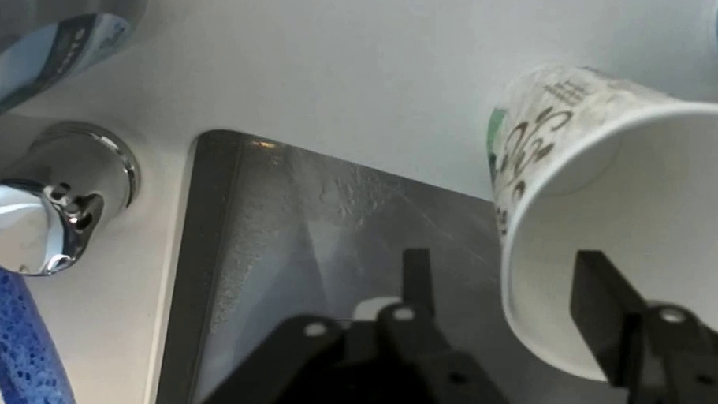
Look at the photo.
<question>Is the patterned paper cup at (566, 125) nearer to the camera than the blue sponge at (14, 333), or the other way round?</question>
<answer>patterned paper cup</answer>
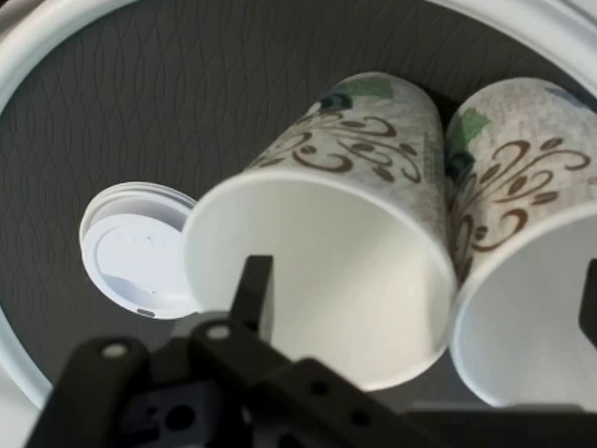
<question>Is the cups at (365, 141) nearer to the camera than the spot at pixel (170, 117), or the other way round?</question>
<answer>cups at (365, 141)</answer>
